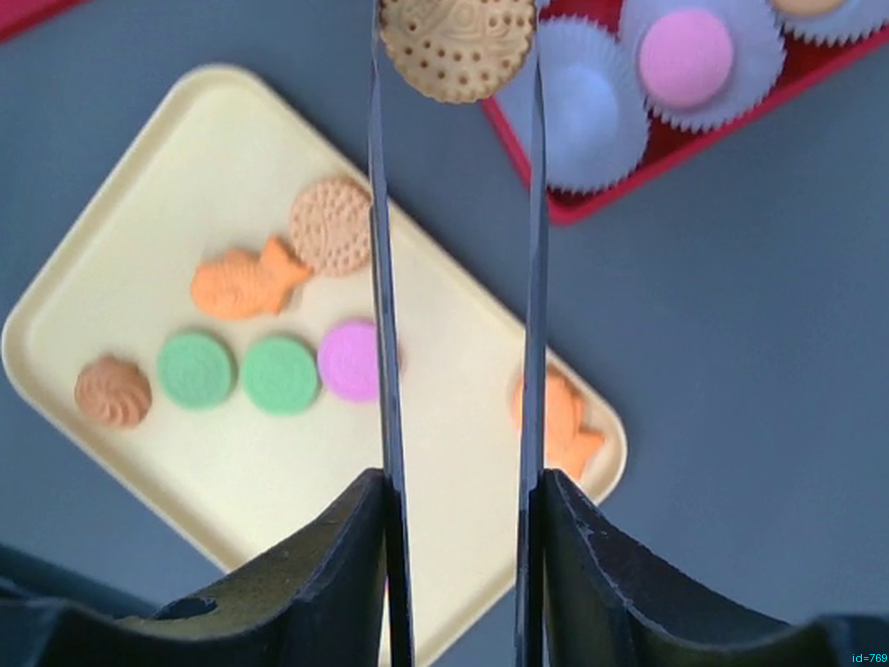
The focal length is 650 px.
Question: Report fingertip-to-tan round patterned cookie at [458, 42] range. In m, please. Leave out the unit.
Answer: 0.097

